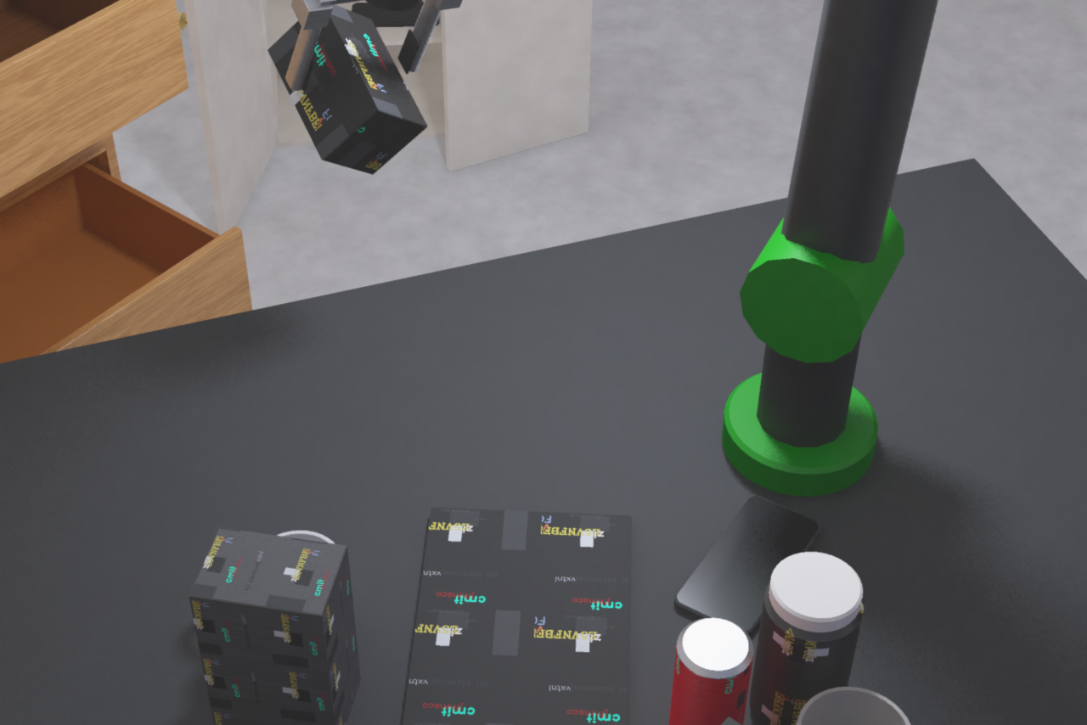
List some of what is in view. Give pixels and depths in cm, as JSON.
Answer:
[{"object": "box", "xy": [352, 93], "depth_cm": 144.7}]

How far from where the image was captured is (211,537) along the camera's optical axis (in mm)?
1425

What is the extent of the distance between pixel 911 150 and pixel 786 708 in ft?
6.173

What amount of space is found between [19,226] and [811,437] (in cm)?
114.9

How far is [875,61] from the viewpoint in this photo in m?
1.200

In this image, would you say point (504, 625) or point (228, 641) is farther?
point (504, 625)

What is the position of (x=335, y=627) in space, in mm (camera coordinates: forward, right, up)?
(1208, -147, -187)

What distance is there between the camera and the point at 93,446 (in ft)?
4.930

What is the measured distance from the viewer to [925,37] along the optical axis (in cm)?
120.4

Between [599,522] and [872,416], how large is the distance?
0.860ft

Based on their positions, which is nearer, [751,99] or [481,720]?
[481,720]

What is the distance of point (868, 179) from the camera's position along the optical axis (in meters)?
1.272

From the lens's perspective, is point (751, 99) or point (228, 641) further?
point (751, 99)

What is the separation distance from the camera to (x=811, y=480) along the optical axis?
144.8cm

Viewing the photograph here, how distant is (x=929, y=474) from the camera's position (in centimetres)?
148.7

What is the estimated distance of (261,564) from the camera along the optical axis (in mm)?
1198

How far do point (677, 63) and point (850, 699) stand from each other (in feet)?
6.918

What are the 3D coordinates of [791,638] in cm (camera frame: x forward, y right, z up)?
(119.9, 17.3, -19.4)
